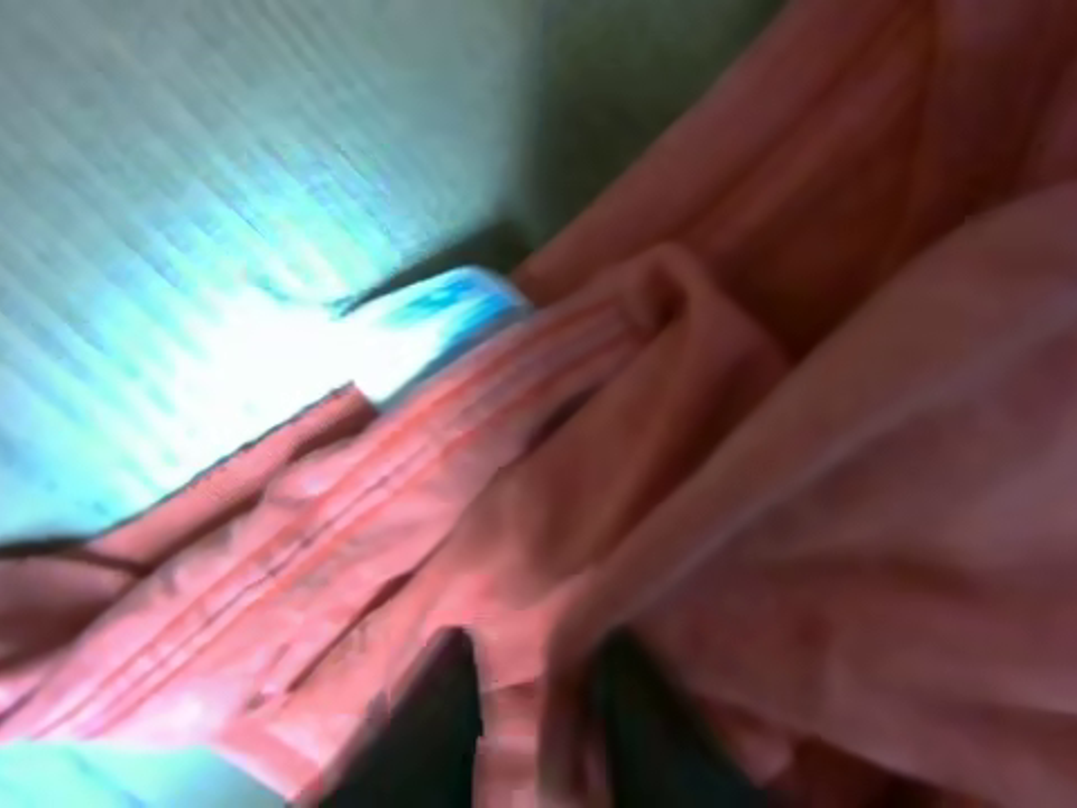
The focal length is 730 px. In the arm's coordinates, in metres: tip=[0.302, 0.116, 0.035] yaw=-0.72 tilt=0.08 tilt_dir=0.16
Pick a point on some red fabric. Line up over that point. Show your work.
Red fabric: at (894, 450)
Spot straight below the gripper: (526, 562)
Gap right in the picture ≈ 0.054 m
Gap up in the picture ≈ 0.021 m
Picture right, in the arm's axes = (cos(yaw), sin(yaw)) = (cos(-0.72), sin(-0.72)) = (0.752, -0.659)
Picture up, in the arm's axes = (-sin(yaw), cos(yaw)) = (0.659, 0.752)
Move = gap right × picture right + gap up × picture up = 0.054 × (0.752, -0.659) + 0.021 × (0.659, 0.752) = (0.054, -0.020) m
New position = tip + move = (0.302, 0.116) + (0.054, -0.020) = (0.356, 0.096) m
Distance to move = √(0.054² + (-0.020)²) = 0.058 m
Lined up already (within 0.02 m)? 0.058 ≥ 0.02, so no
